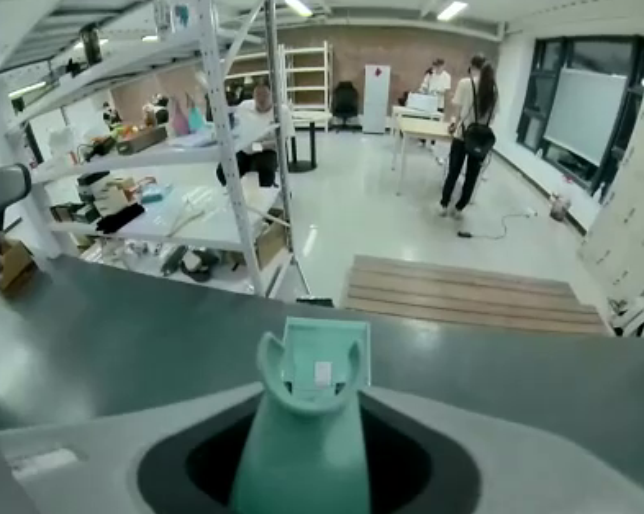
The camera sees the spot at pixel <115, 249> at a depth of 66.4 in.
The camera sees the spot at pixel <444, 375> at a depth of 35.1 in.
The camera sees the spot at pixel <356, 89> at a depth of 200.9 in.
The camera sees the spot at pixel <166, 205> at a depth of 56.5 in.
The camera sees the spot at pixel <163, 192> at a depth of 59.8 in.
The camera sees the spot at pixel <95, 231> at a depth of 48.0 in.
